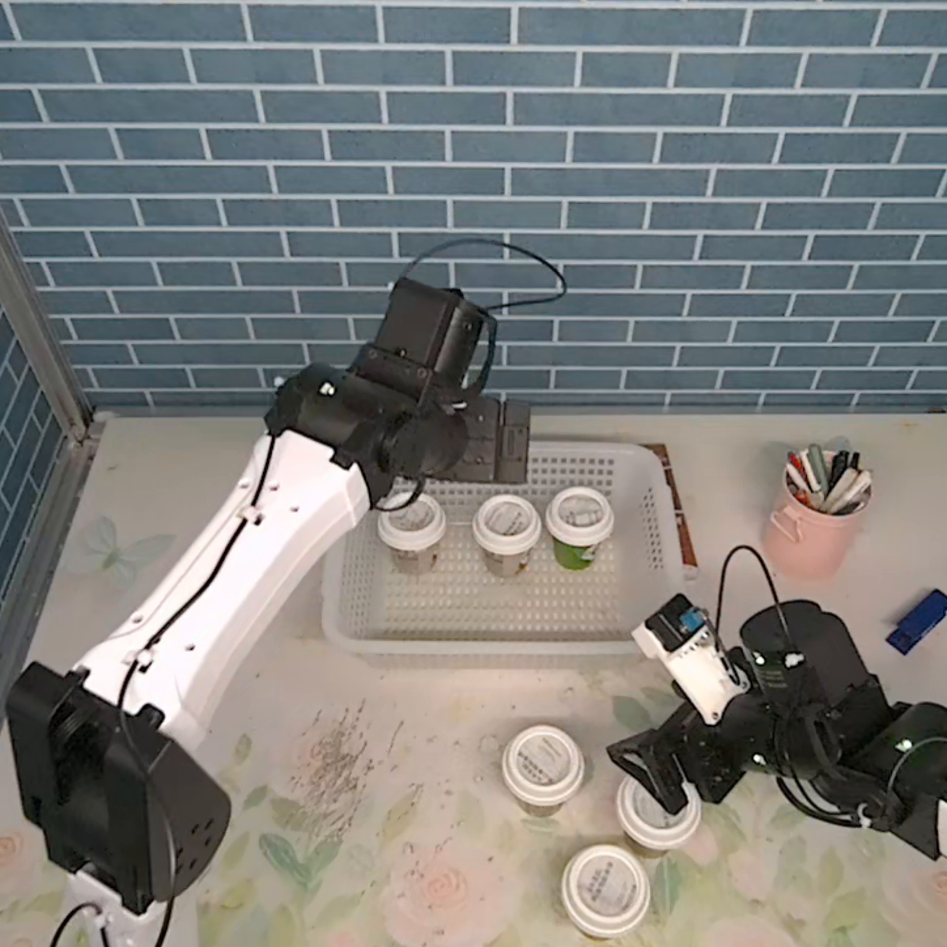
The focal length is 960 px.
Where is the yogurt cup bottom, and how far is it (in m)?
(606, 888), 0.793 m
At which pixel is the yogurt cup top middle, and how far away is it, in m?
(540, 768), 0.863 m
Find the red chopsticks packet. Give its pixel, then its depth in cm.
(687, 539), 109.7 cm
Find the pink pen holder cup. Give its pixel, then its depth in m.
(809, 536), 1.014 m
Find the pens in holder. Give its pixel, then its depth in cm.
(832, 480), 103.9 cm
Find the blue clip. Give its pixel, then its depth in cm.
(934, 604), 103.5 cm
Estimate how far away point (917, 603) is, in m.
1.038
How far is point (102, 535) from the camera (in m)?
1.109
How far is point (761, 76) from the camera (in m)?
0.932
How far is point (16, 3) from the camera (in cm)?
87.8
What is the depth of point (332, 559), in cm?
96.7
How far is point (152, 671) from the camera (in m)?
0.478
